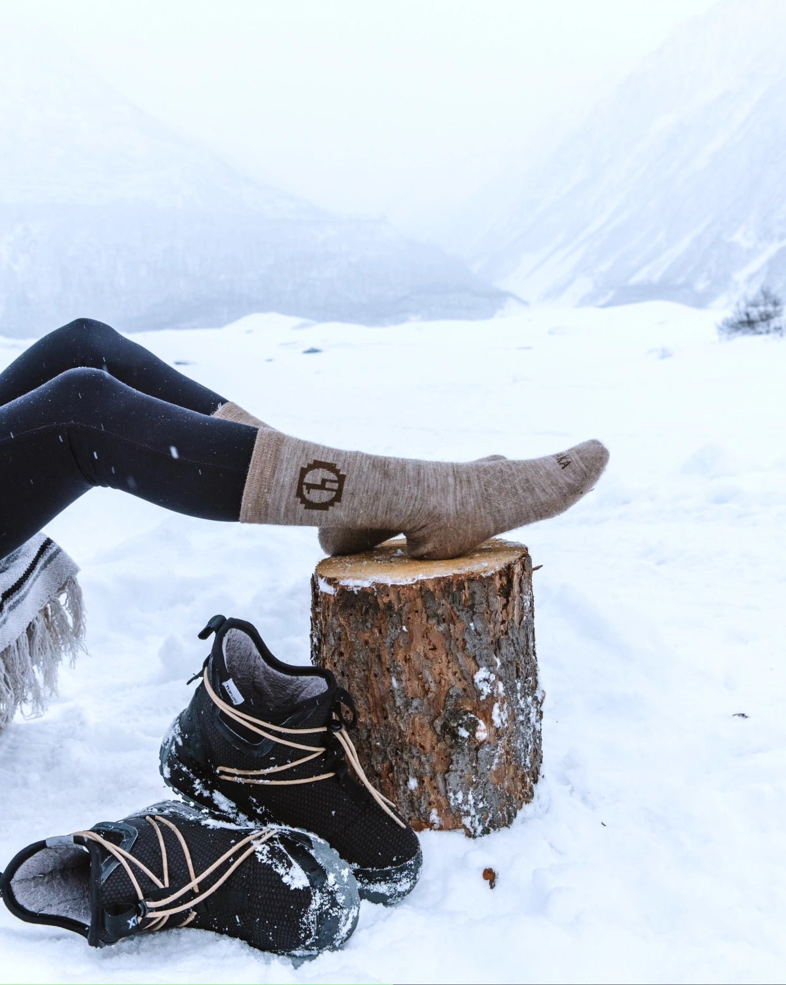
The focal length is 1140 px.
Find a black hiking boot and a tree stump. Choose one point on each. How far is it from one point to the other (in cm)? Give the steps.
Black hiking boot: pixel (285, 760), depth ≈ 107.8 cm
Tree stump: pixel (438, 678), depth ≈ 117.3 cm
Offset across the image ≈ 16.1 cm
Depth offset = 117.3 - 107.8 = 9.5 cm
Straight-line distance = sqrt(offset across the image^2 + depth offset^2) = sqrt(16.1^2 + 9.5^2) = 18.7 cm
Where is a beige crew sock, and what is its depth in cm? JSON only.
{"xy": [412, 490], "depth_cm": 114.4}
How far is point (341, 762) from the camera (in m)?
1.09
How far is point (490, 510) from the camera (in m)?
1.18
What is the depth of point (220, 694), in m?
1.10
